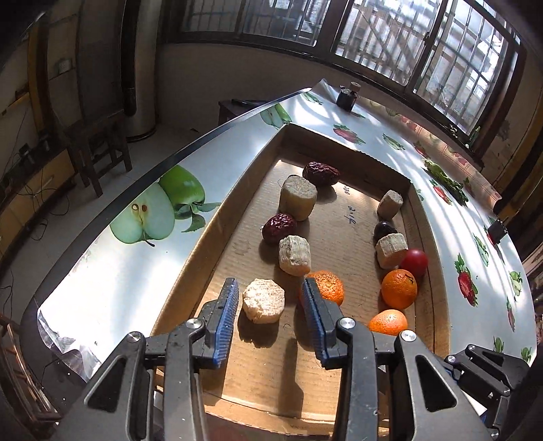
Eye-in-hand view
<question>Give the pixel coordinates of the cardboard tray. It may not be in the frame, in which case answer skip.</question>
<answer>(217, 237)</answer>
